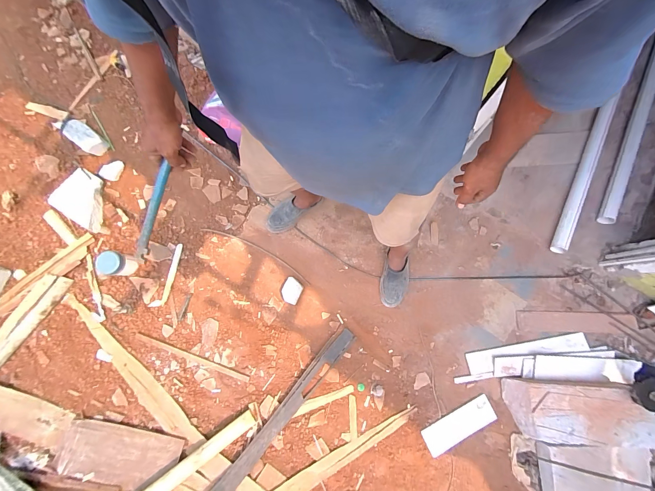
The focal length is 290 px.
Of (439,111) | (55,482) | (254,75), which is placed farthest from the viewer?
(55,482)

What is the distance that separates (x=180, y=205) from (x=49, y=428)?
0.997 meters

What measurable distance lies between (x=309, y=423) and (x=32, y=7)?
89.80 inches

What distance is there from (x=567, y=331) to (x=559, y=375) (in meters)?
0.184

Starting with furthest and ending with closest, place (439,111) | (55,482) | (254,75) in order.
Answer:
1. (55,482)
2. (439,111)
3. (254,75)

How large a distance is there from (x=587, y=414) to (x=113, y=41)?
2540mm

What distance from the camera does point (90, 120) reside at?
4.334ft

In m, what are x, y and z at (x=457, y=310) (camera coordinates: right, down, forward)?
(0.539, 0.270, 1.211)

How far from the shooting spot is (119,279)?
1225mm

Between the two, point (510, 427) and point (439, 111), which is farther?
point (510, 427)

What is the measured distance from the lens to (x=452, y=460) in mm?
1098

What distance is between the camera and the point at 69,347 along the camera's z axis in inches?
46.86

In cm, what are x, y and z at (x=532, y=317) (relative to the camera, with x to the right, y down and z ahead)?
(83.9, 29.8, 120.1)

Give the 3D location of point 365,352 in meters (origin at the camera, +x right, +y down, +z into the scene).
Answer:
(0.150, 0.427, 1.169)

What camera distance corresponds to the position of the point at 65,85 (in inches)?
53.67

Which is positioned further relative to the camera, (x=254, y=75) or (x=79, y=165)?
(x=79, y=165)

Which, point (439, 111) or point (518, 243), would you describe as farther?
point (518, 243)

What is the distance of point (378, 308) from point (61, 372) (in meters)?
1.312

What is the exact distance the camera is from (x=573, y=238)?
4.110ft

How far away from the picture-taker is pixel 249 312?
3.977ft

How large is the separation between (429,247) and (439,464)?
2.708ft

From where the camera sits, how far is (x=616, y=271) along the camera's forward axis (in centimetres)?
120.4

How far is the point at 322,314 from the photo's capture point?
1206 mm
